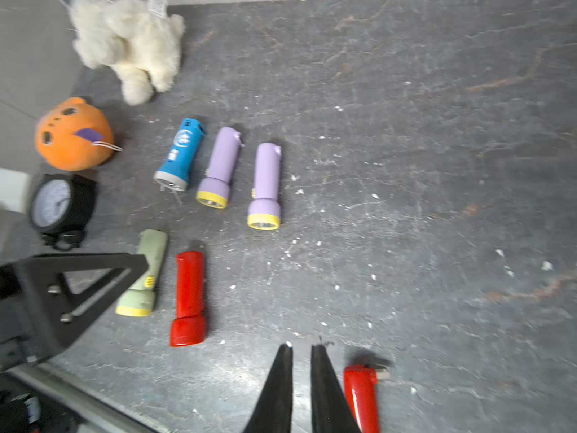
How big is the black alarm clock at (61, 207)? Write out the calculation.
Actual size ~ 13.6 cm
Edge pixels: (49, 245), (72, 174)
Size in the image = sqrt((72 - 49)**2 + (245 - 174)**2) = 75 px
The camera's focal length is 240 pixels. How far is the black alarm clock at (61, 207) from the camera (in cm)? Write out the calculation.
Depth = focal length * actual size / size in the image = 240 * 13.6 / 75 = 43.5 cm
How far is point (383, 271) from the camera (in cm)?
32.1
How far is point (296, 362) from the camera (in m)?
0.321
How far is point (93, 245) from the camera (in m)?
0.442
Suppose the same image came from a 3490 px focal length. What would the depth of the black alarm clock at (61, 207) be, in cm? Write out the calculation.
Depth = focal length * actual size / size in the image = 3490 * 13.6 / 75 = 632.9 cm
